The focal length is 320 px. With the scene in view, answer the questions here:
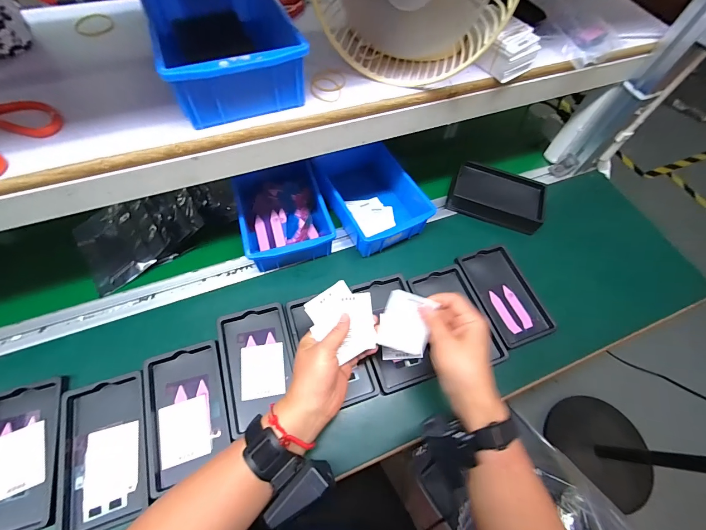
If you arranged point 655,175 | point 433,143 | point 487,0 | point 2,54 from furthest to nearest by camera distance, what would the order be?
point 655,175 → point 433,143 → point 2,54 → point 487,0

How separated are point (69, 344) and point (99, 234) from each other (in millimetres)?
170

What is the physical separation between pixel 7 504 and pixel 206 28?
591mm

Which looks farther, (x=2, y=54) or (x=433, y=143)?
(x=433, y=143)

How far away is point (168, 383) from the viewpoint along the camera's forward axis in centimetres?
41.3

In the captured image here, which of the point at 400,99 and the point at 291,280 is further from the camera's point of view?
the point at 291,280

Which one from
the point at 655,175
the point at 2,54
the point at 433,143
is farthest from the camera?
the point at 655,175

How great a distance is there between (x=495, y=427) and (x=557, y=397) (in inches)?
40.25

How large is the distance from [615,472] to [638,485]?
0.194 ft

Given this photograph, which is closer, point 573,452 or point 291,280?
point 291,280

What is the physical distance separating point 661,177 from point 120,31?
231.3 cm

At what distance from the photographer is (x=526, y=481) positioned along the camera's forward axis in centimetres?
31.9

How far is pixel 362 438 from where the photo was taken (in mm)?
399

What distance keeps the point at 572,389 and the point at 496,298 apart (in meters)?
0.898

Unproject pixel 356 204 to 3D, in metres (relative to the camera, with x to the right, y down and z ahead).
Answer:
(0.006, -0.107, 0.558)

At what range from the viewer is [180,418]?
1.301ft

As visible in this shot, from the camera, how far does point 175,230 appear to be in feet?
1.591

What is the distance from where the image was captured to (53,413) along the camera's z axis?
38.4 cm

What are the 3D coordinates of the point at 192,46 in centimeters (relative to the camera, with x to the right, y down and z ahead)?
(-19.8, -26.9, 38.9)

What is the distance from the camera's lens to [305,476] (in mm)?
301

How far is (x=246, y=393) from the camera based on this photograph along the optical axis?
41.3cm

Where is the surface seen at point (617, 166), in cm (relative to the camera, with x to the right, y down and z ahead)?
(138.0, -51.4, 165.3)

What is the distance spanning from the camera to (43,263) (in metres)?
0.495
